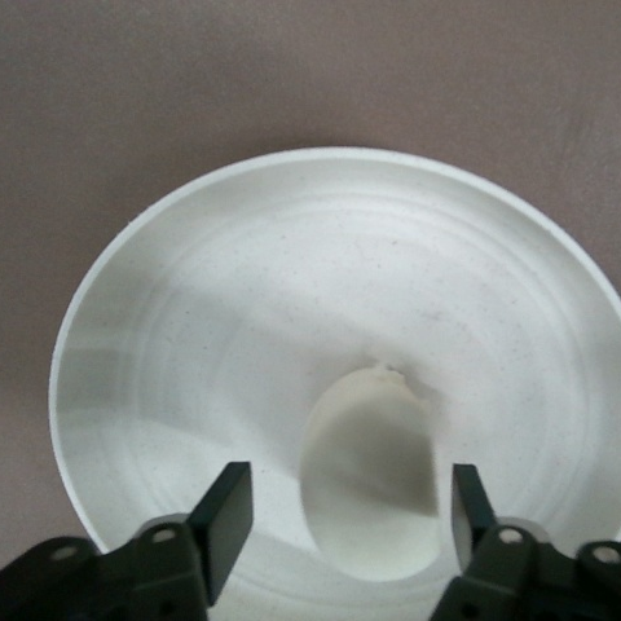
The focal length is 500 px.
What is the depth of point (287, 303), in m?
0.171
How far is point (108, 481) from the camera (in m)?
0.182
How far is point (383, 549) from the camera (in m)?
0.143
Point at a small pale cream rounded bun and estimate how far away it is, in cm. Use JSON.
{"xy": [368, 472], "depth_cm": 14.3}
